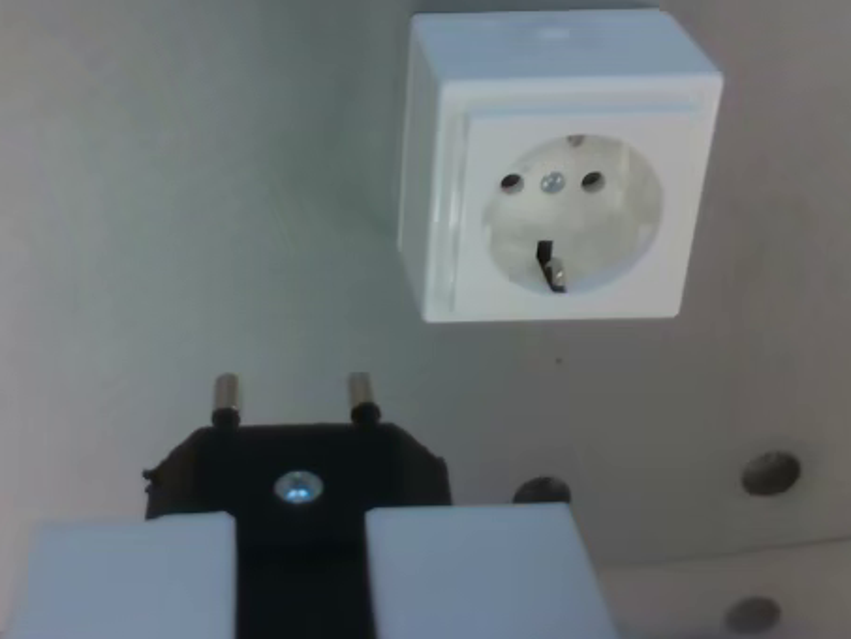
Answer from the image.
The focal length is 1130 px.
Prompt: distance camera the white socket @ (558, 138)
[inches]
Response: 10.1

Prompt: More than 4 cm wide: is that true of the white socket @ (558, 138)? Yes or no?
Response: yes

